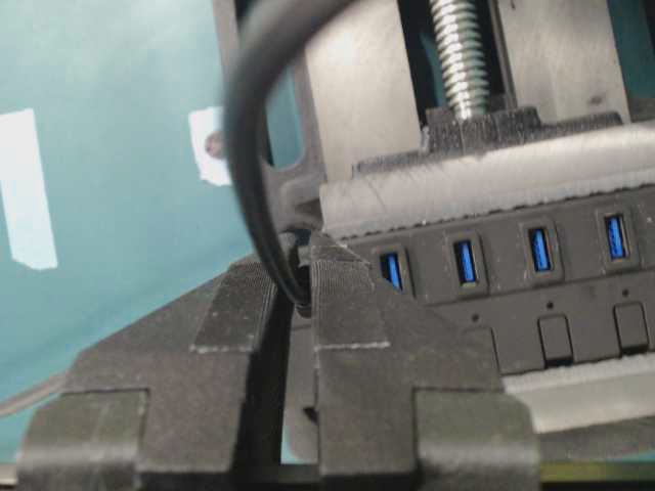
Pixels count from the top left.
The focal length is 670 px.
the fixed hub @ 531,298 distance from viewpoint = 17 centimeters
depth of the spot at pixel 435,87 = 20 centimeters
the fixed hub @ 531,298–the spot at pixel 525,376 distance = 2 centimeters
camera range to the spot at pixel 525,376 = 17 centimeters
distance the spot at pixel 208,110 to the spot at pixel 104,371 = 16 centimeters
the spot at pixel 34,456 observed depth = 7 centimeters
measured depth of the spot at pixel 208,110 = 23 centimeters
